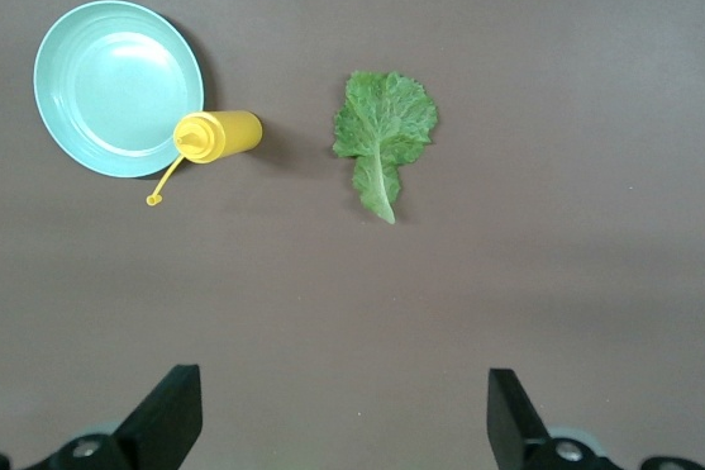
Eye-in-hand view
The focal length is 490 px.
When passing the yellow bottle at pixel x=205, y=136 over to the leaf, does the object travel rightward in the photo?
yes

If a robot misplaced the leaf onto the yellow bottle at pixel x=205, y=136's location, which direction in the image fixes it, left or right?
right

